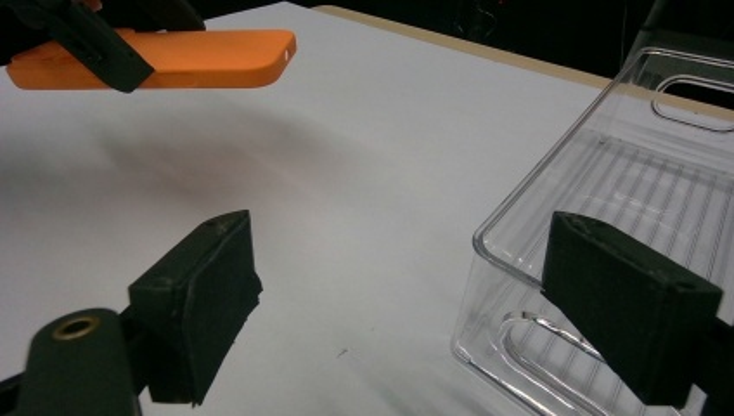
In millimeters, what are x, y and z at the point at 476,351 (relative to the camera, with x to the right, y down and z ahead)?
(52, 67, 176)

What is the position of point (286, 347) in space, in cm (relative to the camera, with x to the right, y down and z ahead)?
(-3.8, 6.7, 18.1)

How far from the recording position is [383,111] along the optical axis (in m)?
0.354

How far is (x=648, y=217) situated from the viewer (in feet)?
0.804

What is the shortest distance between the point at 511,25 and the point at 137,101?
1.795 m

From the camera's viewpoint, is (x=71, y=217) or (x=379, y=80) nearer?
(x=71, y=217)

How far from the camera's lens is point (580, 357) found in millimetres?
173

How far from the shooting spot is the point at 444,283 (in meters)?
0.208

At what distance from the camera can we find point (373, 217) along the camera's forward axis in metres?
0.248

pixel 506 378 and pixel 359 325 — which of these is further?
pixel 359 325

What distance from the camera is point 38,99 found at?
0.372 metres

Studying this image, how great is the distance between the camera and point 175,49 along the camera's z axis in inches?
8.70

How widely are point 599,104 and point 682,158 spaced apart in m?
0.144

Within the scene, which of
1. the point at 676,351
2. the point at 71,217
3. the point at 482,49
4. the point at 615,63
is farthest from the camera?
the point at 615,63

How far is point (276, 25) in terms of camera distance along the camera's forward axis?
0.543 metres

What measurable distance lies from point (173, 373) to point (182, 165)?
0.844 feet

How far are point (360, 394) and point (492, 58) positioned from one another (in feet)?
1.554
